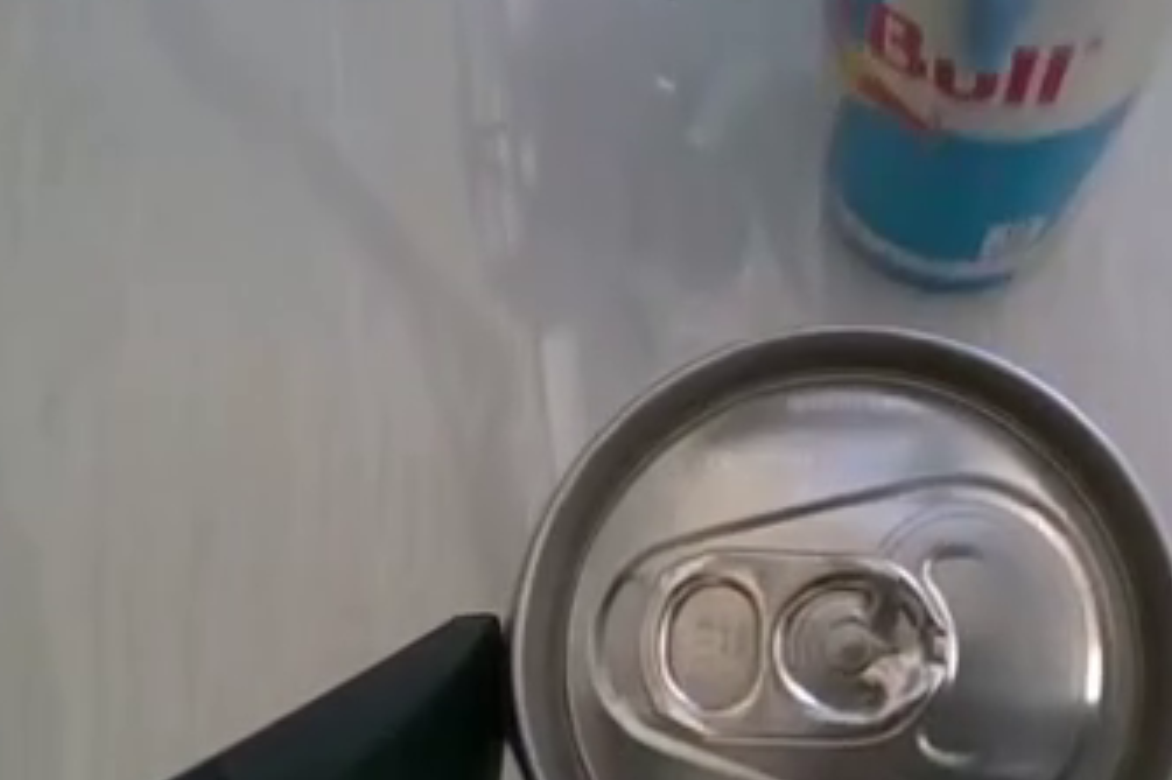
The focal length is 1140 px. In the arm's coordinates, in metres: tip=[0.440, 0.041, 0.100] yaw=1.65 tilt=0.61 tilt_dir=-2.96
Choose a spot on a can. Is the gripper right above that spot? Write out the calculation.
Can: at (851, 624)
Going straight down, the gripper lands at: (858, 660)
Offset right in the image ~ -0.001 m
Offset up in the image ~ 0.002 m
Image right, in the arm's axes = (cos(yaw), sin(yaw)) = (cos(1.65), sin(1.65)) = (-0.079, 0.997)
Image up, in the arm's axes = (-sin(yaw), cos(yaw)) = (-0.997, -0.079)
Move = offset right * image right + offset up * image up = -0.001 * (-0.079, 0.997) + 0.002 * (-0.997, -0.079) = (-0.002, -0.001) m
New position = tip + move = (0.440, 0.041) + (-0.002, -0.001) = (0.438, 0.040) m
Distance to move = sqrt((-0.002)**2 + (-0.001)**2) = 0.002 m
Lined up (within 0.02 m)? 0.002 < 0.02, so yes
